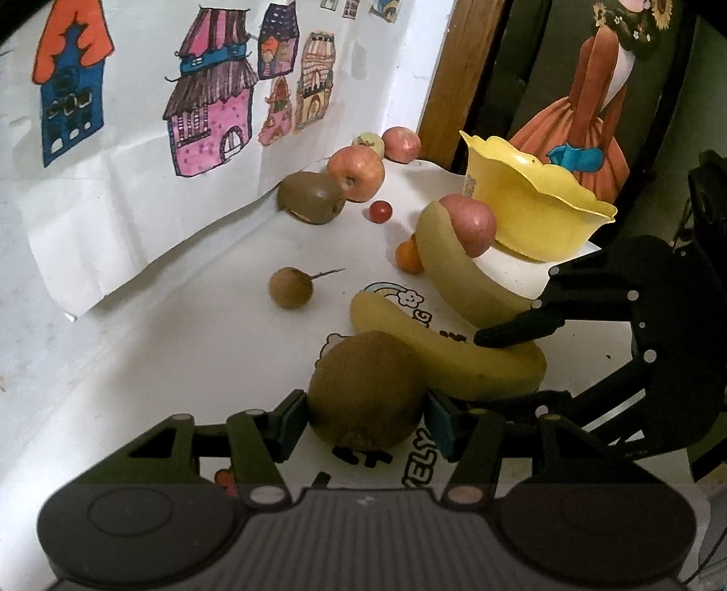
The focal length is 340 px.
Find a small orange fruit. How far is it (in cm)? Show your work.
Pixel: (409, 257)
Opposite edges: (403, 242), (412, 274)
Apparent span = √((412 − 403)² + (274 − 242)²) = 33 px
Physical span ≈ 2.9 cm
Depth = focal length × physical span / apparent span = 340 × 2.9 / 33 = 29.9 cm
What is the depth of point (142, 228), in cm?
15.5
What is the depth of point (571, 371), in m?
0.251
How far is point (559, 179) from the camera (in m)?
0.417
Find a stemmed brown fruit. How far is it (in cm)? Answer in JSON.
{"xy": [291, 287], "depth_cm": 21.1}
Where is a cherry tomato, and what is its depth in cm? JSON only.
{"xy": [380, 212], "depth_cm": 33.9}
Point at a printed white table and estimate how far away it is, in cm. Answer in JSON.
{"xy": [191, 346], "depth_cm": 18.6}
